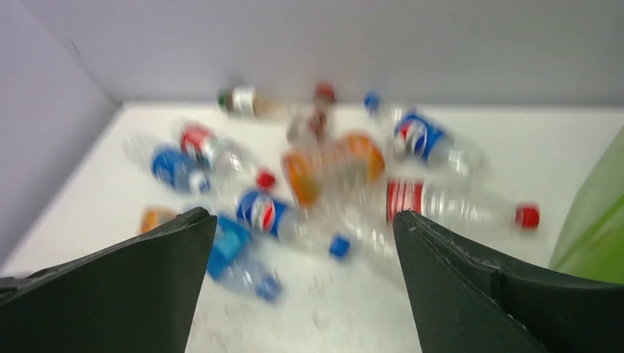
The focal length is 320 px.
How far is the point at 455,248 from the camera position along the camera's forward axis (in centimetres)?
9.5

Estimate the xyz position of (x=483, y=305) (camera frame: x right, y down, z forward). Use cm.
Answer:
(4.2, 3.1, 7.6)

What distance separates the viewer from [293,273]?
0.456 m

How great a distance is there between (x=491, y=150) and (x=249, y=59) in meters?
0.455

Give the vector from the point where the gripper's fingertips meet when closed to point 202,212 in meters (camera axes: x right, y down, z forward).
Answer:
(-0.043, -0.002, -0.012)

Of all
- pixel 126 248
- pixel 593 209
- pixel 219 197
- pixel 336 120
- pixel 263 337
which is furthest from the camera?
pixel 336 120

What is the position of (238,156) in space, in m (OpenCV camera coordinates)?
(-0.123, -0.034, 0.553)

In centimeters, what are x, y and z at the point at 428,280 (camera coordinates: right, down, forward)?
(4.1, 3.6, 10.9)

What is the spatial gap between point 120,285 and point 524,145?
1.878ft

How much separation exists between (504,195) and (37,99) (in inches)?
34.56

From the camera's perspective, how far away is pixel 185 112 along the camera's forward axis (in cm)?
73.3

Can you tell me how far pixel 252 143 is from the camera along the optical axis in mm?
625

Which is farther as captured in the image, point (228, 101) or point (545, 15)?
point (228, 101)

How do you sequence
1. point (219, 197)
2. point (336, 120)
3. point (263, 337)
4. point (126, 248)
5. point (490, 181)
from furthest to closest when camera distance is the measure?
point (336, 120)
point (219, 197)
point (490, 181)
point (263, 337)
point (126, 248)

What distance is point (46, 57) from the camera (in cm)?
65.5

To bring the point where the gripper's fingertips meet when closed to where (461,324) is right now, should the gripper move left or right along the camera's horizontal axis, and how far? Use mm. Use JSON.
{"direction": "right", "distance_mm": 45}

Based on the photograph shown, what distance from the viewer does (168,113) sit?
2.437ft

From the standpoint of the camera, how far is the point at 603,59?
0.458m

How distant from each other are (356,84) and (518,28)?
26.0 centimetres

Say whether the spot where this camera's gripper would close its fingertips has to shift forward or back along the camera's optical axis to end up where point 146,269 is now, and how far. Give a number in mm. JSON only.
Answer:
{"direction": "back", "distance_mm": 61}

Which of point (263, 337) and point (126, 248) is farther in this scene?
point (263, 337)

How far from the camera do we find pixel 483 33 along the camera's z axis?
469 millimetres

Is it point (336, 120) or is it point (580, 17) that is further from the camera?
point (336, 120)

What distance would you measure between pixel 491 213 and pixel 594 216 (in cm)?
12.5

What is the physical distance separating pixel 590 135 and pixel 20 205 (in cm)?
102.6

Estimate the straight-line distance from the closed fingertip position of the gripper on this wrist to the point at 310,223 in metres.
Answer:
0.319

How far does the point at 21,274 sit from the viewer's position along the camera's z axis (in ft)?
1.818
